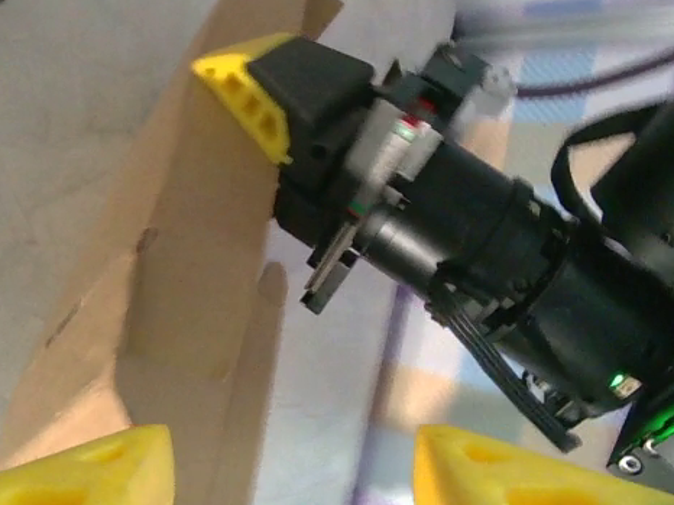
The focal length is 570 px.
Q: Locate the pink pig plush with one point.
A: No pink pig plush in view, so I can't say.
